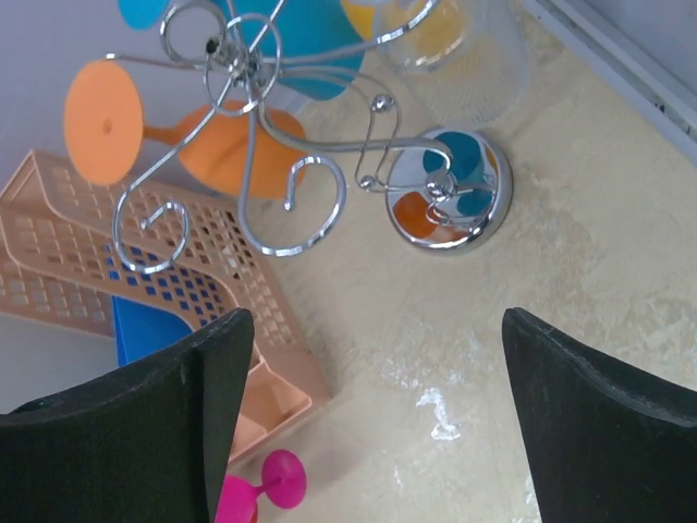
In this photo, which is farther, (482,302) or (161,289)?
(161,289)

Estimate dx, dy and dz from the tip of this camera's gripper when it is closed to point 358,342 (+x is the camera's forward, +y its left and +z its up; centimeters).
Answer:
(42.8, -0.4, -8.1)

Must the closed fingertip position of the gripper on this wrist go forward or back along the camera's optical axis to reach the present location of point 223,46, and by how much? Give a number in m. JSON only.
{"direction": "forward", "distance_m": 0.100}

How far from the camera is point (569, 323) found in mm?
449

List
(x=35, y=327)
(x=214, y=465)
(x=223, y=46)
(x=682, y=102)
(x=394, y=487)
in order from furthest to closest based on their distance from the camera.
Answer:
(x=35, y=327) → (x=394, y=487) → (x=682, y=102) → (x=223, y=46) → (x=214, y=465)

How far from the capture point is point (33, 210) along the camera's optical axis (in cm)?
53.9

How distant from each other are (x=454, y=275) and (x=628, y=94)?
0.249 meters

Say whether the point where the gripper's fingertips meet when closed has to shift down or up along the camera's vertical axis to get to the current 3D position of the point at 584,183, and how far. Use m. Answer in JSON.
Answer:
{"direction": "up", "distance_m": 0.095}

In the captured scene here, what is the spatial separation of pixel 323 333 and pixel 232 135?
0.312 m

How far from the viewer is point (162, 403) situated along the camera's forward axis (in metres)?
0.090

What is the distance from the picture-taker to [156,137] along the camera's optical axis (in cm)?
30.2

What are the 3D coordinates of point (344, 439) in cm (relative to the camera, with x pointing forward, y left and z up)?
(57.4, 0.4, -21.7)

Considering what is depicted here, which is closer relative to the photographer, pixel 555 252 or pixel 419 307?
pixel 555 252

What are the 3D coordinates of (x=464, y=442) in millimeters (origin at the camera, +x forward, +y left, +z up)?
(494, -124, -194)

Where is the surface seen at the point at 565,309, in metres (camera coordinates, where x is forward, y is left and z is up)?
(0.452, -0.215, -0.048)

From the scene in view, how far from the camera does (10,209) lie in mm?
527

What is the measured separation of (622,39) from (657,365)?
1.082 ft

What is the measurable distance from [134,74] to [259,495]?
514 millimetres

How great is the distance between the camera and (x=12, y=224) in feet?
1.698

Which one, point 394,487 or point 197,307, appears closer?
point 394,487

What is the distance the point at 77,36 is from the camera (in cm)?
46.9

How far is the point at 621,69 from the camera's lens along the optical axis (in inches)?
17.87

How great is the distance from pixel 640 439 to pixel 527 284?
431 mm

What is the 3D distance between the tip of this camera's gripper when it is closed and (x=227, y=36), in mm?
181

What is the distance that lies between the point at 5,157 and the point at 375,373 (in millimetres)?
466

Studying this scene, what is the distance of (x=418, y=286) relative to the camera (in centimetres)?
54.2

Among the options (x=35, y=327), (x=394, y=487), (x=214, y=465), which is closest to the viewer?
(x=214, y=465)
